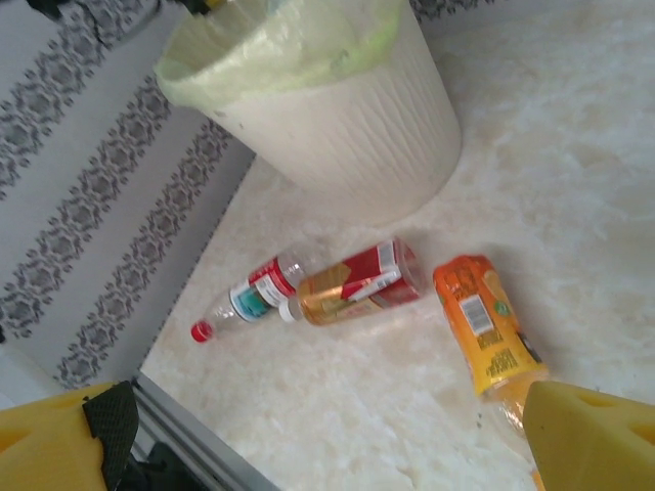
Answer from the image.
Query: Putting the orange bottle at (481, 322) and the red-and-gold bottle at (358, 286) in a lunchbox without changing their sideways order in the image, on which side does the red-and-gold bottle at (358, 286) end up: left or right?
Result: Left.
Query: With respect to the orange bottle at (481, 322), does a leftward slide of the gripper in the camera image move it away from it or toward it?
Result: Away from it.
